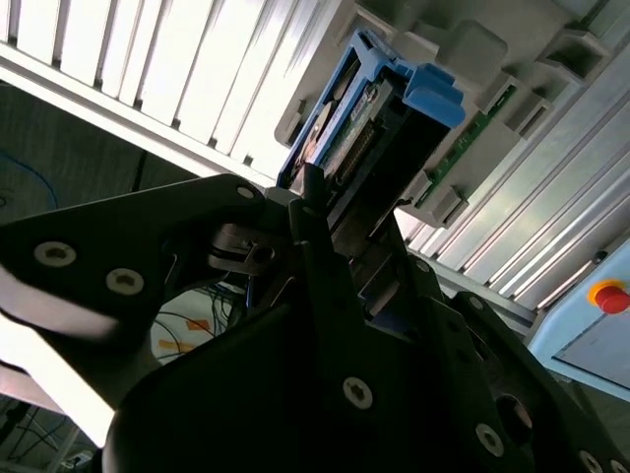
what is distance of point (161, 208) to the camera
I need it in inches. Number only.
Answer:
3.5
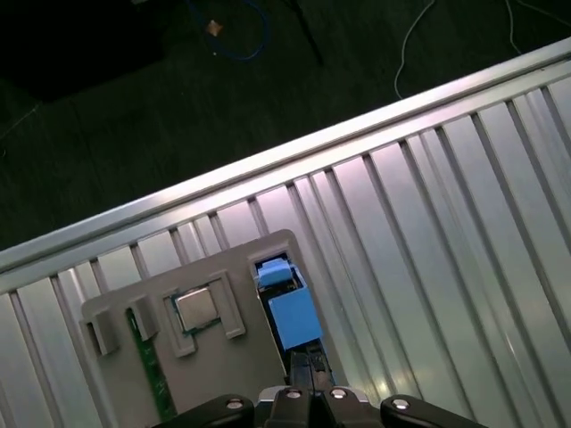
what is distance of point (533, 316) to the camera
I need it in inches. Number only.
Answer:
13.3
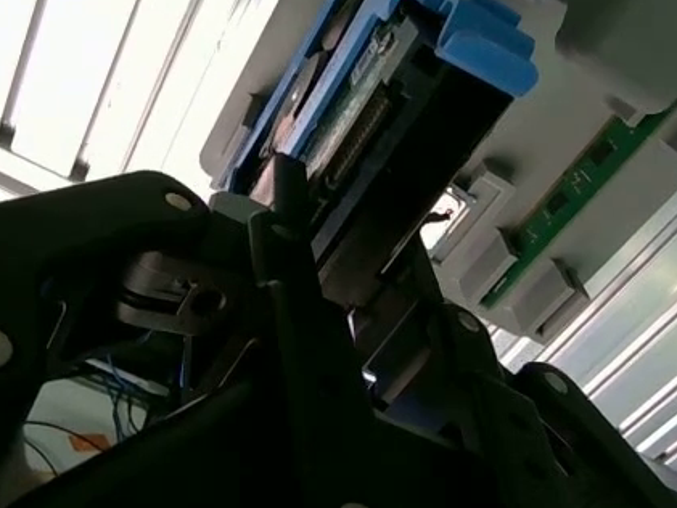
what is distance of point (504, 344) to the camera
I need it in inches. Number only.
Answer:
14.7
